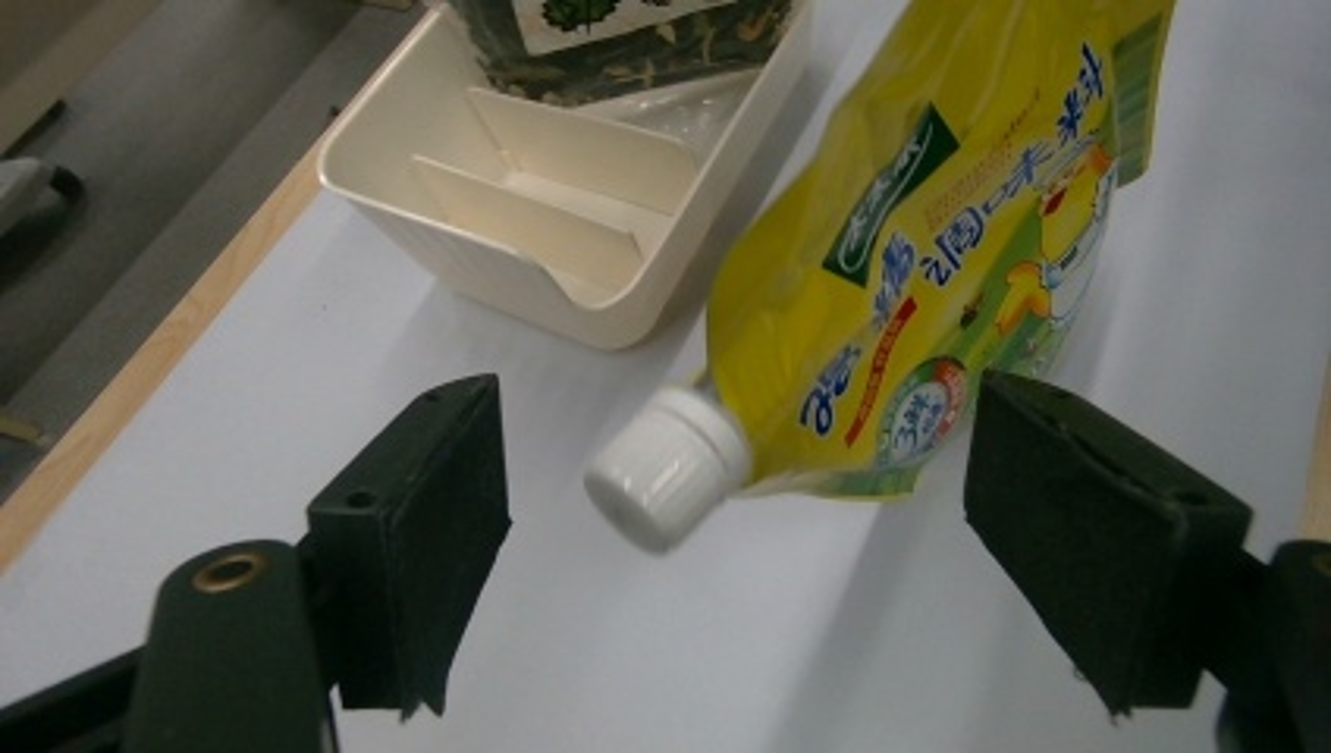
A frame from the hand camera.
How far should the jaws open to grab the white screw cap (millimeters)? Tell me briefly.
Something like 25 mm.

